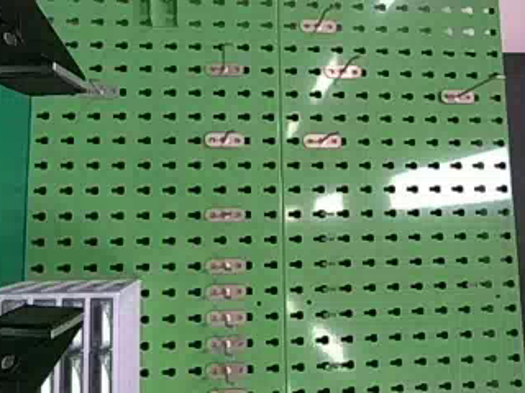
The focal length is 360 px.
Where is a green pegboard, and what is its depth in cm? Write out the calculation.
Position in the image: (373, 241)
Edge pixels: (30, 196), (511, 196)
Apparent size = 511 - 30 = 481 px
Actual size ~ 98.8 cm
Distance from the camera = focal length * actual size / apparent size = 360 * 98.8 / 481 = 73.9 cm
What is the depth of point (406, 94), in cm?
75.2
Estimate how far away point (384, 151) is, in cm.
73.9
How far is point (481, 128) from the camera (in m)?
0.756
